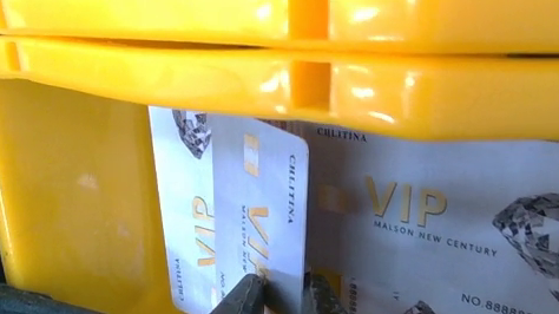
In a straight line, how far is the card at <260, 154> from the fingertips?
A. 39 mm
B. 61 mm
A.
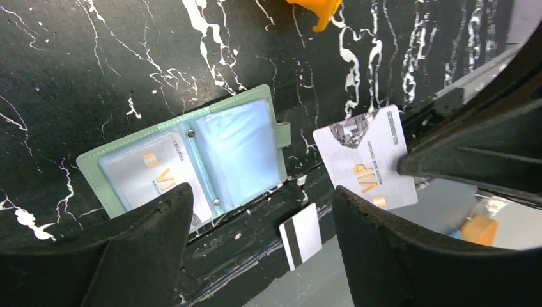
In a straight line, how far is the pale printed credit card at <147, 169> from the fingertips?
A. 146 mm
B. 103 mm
B.
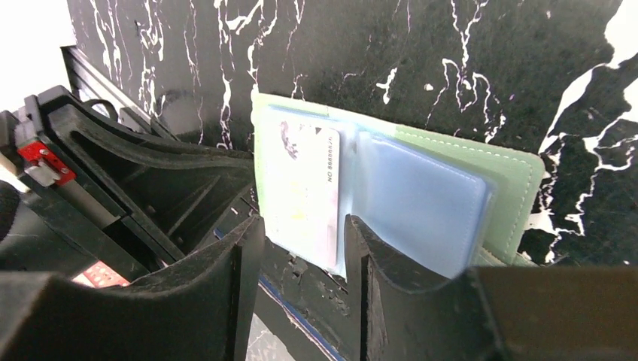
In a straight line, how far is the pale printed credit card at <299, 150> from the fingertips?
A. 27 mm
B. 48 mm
B.
